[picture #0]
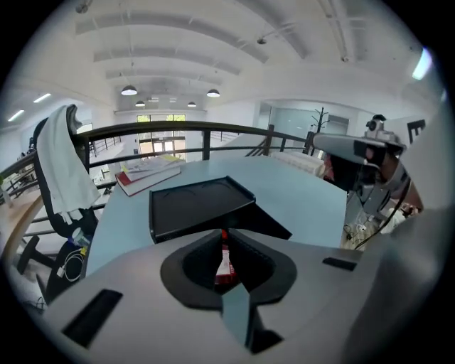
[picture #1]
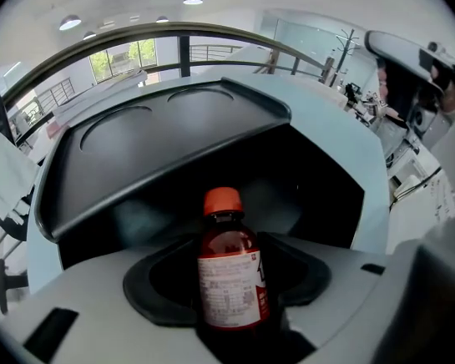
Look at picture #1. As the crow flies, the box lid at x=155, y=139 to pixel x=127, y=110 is 8.4 centimetres.
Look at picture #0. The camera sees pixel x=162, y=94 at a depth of 403.9 centimetres.
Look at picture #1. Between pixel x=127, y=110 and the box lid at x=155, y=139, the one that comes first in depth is the box lid at x=155, y=139.
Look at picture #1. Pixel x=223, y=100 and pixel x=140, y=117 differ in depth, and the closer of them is pixel x=140, y=117.
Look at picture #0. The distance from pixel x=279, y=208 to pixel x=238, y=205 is 20.1 centimetres.
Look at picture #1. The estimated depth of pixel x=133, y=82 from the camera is 24.3 centimetres.
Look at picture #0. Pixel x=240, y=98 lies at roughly 410.0 centimetres from the camera.
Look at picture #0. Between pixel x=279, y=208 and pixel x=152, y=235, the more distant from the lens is pixel x=279, y=208.
